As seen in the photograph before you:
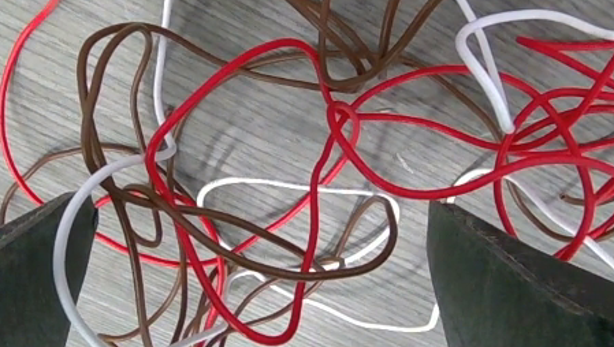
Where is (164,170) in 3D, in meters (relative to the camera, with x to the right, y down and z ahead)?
(-0.045, -0.001, 0.183)

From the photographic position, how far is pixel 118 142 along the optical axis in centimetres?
18.0

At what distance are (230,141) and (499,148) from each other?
75mm

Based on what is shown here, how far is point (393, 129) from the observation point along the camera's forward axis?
16.9 cm

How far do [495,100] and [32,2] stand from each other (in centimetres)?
12.4

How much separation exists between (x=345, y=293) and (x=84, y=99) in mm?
110

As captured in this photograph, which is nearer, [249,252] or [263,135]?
[263,135]

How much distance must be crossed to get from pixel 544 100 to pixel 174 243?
0.410 ft

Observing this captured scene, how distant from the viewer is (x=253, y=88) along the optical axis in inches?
6.50

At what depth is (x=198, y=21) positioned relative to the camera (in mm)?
154

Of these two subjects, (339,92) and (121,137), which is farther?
(121,137)

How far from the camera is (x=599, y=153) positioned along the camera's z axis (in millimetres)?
167

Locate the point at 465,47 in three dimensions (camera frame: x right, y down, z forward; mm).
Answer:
(38, -30, 142)

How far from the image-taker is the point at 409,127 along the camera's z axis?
0.168 meters

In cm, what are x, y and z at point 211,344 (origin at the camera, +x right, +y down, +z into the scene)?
(-3.7, 6.5, 22.7)

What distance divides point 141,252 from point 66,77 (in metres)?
0.069

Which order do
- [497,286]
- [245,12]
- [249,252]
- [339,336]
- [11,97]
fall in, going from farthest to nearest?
[339,336]
[249,252]
[11,97]
[245,12]
[497,286]

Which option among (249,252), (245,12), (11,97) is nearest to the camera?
(245,12)

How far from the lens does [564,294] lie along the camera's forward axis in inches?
3.54

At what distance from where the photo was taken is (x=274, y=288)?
0.688 feet

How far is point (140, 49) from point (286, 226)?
2.87 inches

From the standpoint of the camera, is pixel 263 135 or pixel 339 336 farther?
pixel 339 336

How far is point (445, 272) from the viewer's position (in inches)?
5.39
